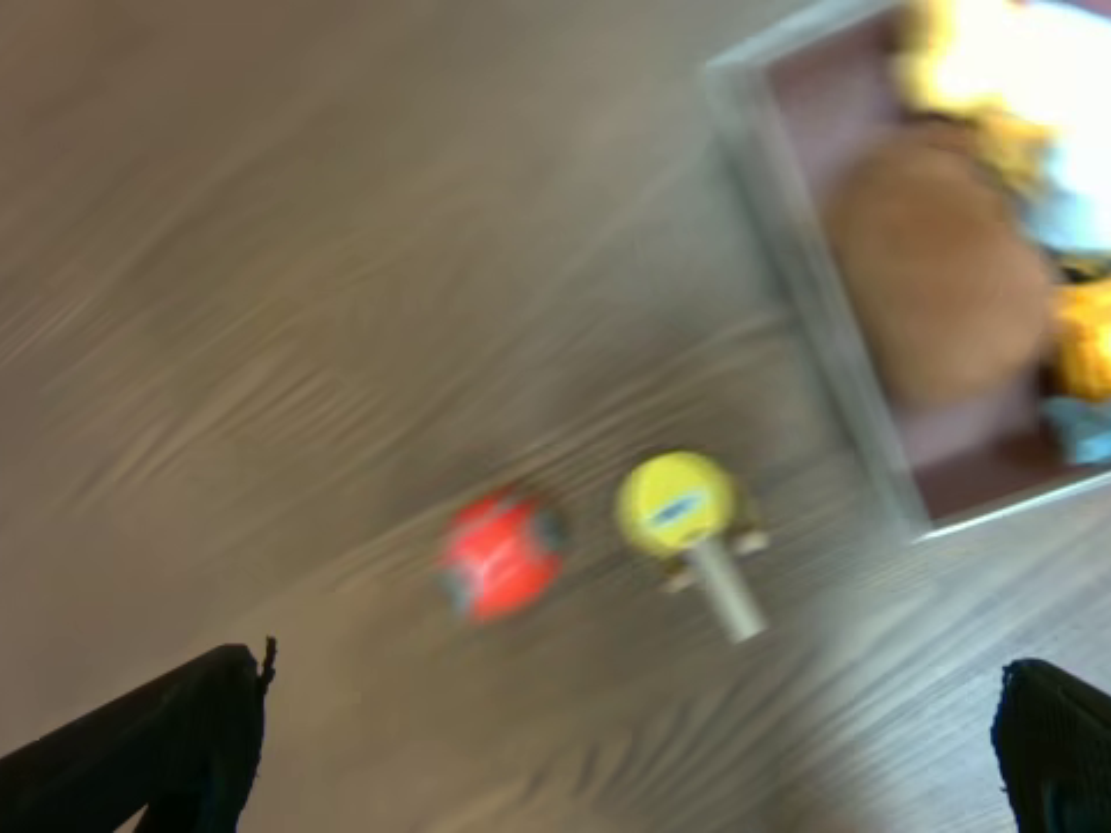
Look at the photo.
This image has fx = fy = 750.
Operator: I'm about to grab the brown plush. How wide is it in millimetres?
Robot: Approximately 66 millimeters.
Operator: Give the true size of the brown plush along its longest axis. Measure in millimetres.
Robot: Approximately 110 millimeters.
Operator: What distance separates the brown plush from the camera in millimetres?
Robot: Approximately 279 millimeters.
